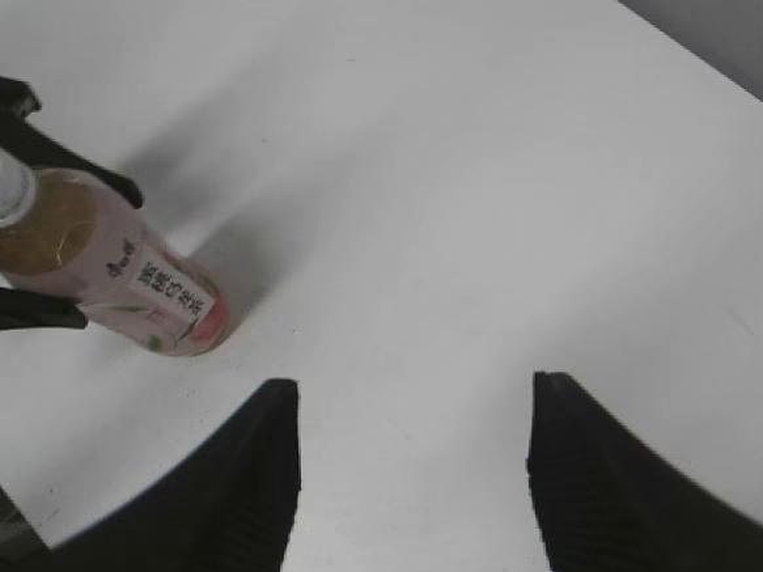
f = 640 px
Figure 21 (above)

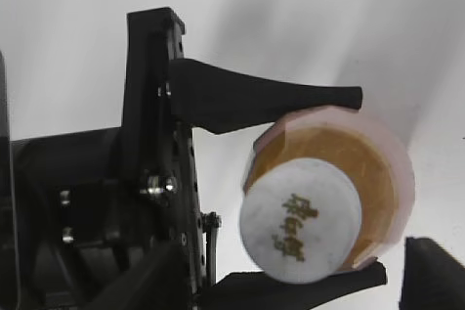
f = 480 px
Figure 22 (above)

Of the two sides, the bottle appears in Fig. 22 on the right.
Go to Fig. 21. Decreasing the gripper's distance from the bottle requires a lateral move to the left.
